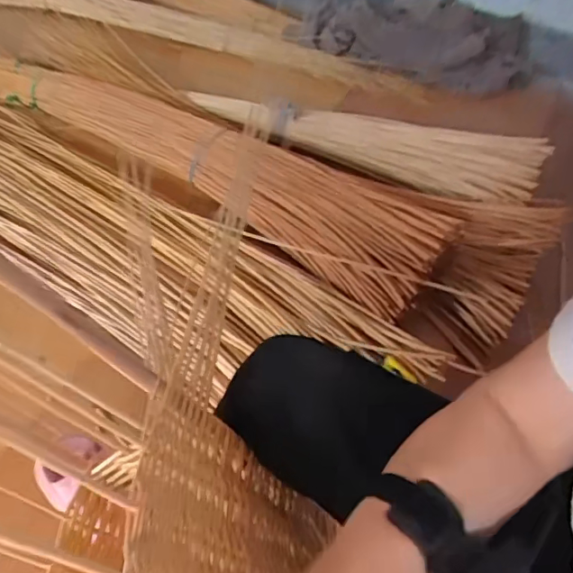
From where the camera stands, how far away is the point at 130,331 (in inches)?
39.87

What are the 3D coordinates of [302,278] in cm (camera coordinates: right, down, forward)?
(3.2, -1.5, 103.0)

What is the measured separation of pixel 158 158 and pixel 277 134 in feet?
1.068

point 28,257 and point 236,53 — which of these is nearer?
point 28,257

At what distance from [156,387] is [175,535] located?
0.404 feet

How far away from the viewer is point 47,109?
149.9 cm

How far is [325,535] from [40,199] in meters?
1.011

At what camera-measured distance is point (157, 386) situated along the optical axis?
0.461 m

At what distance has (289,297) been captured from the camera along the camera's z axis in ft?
3.338

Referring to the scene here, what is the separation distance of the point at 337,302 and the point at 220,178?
1.455ft

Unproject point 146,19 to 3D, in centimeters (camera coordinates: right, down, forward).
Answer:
(-54.0, -102.9, 198.5)

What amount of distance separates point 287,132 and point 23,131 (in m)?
0.744

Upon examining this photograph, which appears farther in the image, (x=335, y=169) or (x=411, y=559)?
(x=335, y=169)

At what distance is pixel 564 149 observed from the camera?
182.4 centimetres

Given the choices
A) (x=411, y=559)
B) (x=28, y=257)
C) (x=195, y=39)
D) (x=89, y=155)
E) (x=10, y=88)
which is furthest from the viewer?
(x=195, y=39)

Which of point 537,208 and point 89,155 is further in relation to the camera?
point 89,155

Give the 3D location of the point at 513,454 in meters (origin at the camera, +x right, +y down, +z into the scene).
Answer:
(0.153, 0.113, 0.348)

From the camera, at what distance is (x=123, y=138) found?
1396 millimetres

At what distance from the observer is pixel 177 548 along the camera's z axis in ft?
1.280

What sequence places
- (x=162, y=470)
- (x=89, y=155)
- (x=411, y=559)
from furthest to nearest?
(x=89, y=155)
(x=162, y=470)
(x=411, y=559)

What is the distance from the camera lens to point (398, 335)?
0.953m

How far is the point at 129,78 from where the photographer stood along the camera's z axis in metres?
1.542

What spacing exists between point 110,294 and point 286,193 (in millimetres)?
432
